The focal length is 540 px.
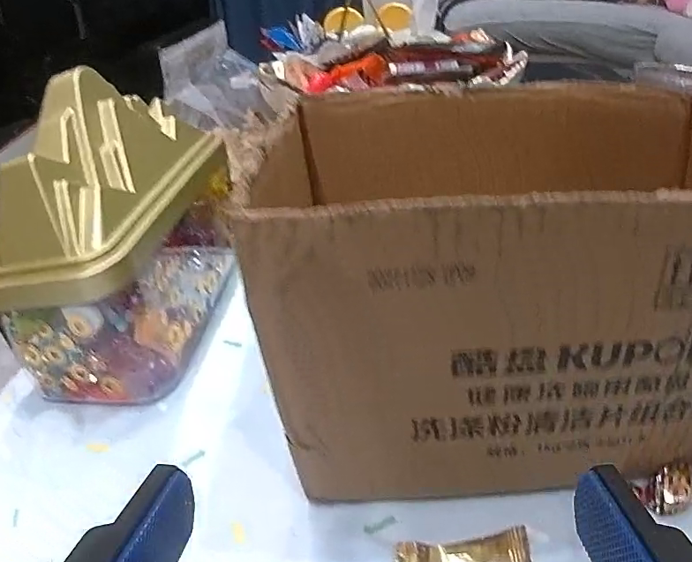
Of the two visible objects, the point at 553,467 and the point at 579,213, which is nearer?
the point at 579,213

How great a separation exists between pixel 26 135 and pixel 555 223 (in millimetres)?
1613

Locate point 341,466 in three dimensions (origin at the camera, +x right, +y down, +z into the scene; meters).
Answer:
(-0.003, 0.079, 0.222)

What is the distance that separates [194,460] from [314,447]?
97mm

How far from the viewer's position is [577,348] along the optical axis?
17.6 centimetres

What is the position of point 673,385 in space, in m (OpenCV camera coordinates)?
(0.129, 0.040, 0.182)

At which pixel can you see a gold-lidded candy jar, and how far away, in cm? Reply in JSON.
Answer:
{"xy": [98, 246], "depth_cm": 27.3}

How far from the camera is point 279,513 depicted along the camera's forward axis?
242 mm

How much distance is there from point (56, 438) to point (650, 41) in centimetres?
201.3

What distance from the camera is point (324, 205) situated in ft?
1.016

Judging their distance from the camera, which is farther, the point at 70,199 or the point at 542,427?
the point at 70,199

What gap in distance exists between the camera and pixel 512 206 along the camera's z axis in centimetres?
14.9

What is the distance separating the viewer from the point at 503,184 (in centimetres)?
29.5

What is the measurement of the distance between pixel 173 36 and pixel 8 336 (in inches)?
79.93

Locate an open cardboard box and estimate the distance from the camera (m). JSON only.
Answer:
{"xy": [531, 299], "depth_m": 0.166}

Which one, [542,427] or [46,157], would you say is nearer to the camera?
[542,427]

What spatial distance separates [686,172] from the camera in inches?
10.82

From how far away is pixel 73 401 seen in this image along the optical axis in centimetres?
32.4

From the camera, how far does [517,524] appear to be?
0.713 feet
